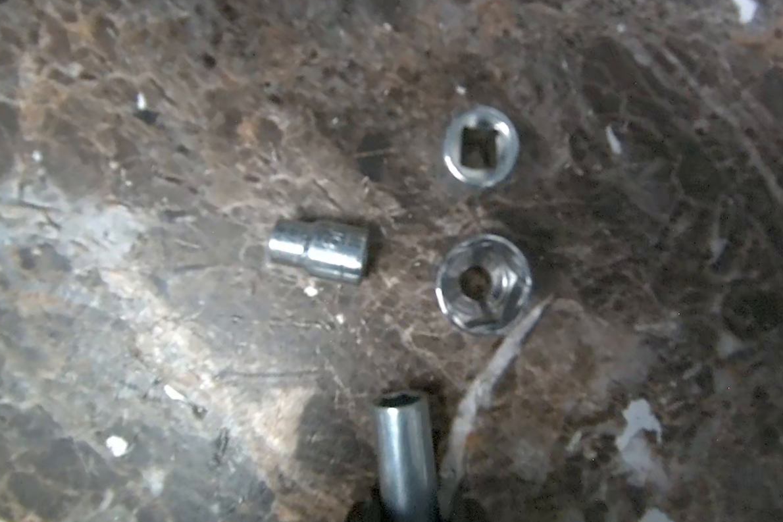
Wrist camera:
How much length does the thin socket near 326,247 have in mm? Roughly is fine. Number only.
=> 20
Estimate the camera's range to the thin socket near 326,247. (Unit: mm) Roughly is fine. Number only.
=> 84
